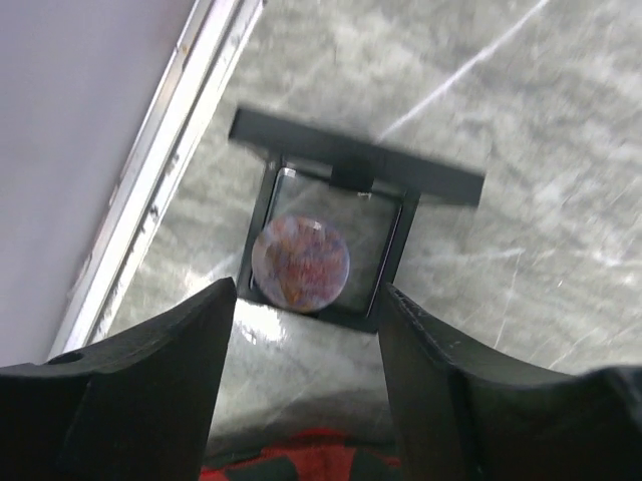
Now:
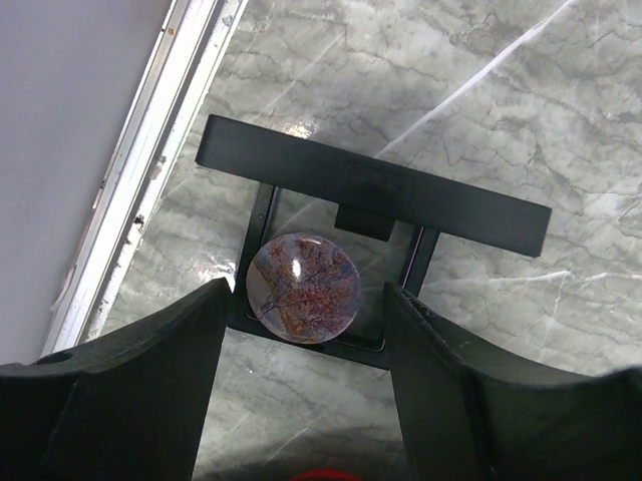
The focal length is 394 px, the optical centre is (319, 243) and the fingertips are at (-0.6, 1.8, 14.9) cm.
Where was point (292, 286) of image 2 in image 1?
[291, 259]
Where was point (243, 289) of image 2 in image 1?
[249, 263]
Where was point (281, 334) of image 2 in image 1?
[281, 302]
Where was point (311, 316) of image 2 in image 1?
[307, 285]
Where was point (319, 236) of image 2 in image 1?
[314, 217]
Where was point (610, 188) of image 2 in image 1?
[554, 179]
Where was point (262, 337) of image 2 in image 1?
[264, 305]
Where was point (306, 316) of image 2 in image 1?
[302, 286]
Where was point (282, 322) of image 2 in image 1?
[282, 291]
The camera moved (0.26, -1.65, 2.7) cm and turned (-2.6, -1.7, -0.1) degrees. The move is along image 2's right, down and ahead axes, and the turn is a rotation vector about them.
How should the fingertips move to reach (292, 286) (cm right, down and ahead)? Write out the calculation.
In image 1: (291, 259)
Lens distortion: small
With the camera's turn undone = (291, 259) rotated by (2.6, 1.7, 0.1) degrees = (303, 241)
Disparity in y = 241 − 286 = -45 px
Pixels from centre = 241 − 243 = -2 px
Depth = (focal length × move down − pixels from centre × move ahead) ÷ disparity = (394 × (-1.65) − (-2) × 2.7) ÷ (-45) = (-650.1 − (-5.4)) ÷ (-45) = -644.7 ÷ (-45) = 14.3 cm
Right of the camera = (x − centre x) × depth ÷ focal length = (292 − 319) × 14.3 ÷ 394 = -1.0 cm
Down from the camera = (y − centre y) × depth ÷ focal length = (286 − 243) × 14.3 ÷ 394 = 1.6 cm
From the fingertips = (right, down, depth) − fingertips = (-1.0, 1.6, 14.3) − (-0.6, 1.8, 14.9) = (-0.4, -0.2, -0.6) cm
Between the fingers? yes
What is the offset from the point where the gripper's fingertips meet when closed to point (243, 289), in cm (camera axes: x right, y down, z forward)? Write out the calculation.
In image 1: (249, 263)
Lens distortion: small
With the camera's turn undone = (249, 263) rotated by (2.6, 1.7, 0.1) degrees = (261, 245)
Disparity in y = 245 − 289 = -44 px
Pixels from centre = 245 − 243 = 2 px
Depth = (focal length × move down − pixels from centre × move ahead) ÷ disparity = (394 × (-1.65) − 2 × 2.7) ÷ (-44) = (-650.1 − 5.4) ÷ (-44) = -655.5 ÷ (-44) = 14.9 cm
Right of the camera = (x − centre x) × depth ÷ focal length = (243 − 319) × 14.9 ÷ 394 = -2.9 cm
Down from the camera = (y − centre y) × depth ÷ focal length = (289 − 243) × 14.9 ÷ 394 = 1.7 cm
From the fingertips = (right, down, depth) − fingertips = (-2.9, 1.7, 14.9) − (-0.6, 1.8, 14.9) = (-2.3, -0.1, 0.0) cm
Between the fingers? maybe
